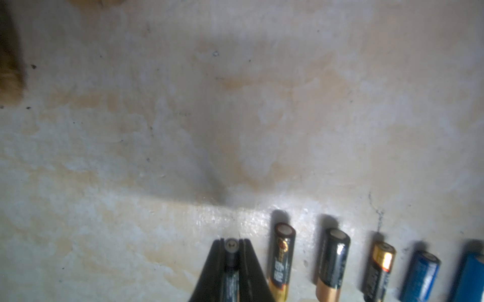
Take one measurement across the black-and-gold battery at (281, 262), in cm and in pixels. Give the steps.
Real size ~ 1.3 cm
Opposite edges: (271, 261), (291, 263)
Size in the image = sqrt((291 - 271)**2 + (263 - 261)**2) = 20 px
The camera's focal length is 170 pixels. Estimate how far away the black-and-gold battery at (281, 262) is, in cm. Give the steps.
Depth = focal length * real size / size in the image = 170 * 1.3 / 20 = 11.1 cm
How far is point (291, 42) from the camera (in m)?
0.09
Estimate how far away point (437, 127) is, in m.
0.10
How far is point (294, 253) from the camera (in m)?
0.12
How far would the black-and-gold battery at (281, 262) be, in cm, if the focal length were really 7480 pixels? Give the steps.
Depth = focal length * real size / size in the image = 7480 * 1.3 / 20 = 486.2 cm
